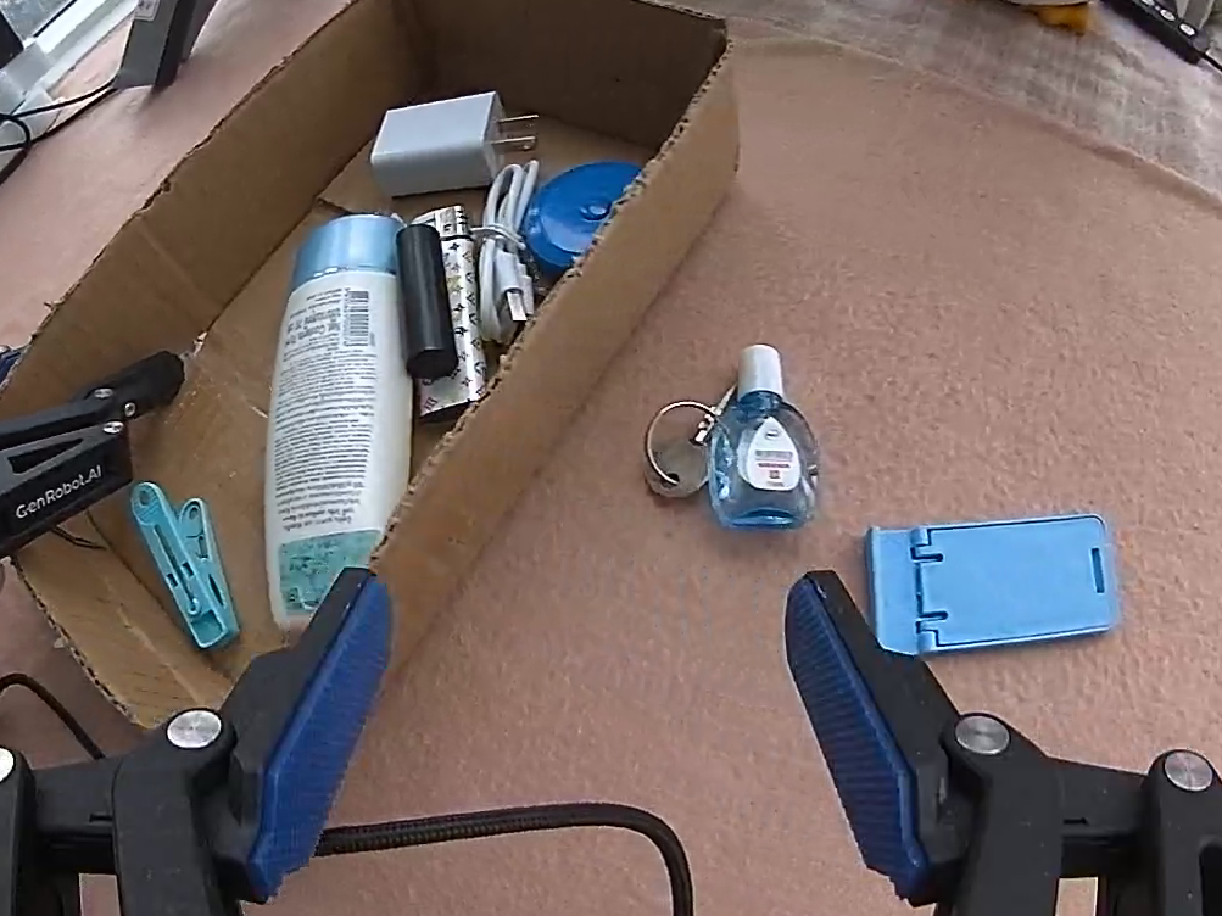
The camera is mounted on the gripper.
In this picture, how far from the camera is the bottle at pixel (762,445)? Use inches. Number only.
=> 7.9
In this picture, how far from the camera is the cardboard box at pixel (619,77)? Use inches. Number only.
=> 10.2
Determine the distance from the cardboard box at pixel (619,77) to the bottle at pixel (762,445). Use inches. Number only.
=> 5.7
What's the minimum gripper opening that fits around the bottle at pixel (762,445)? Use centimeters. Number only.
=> 2.8
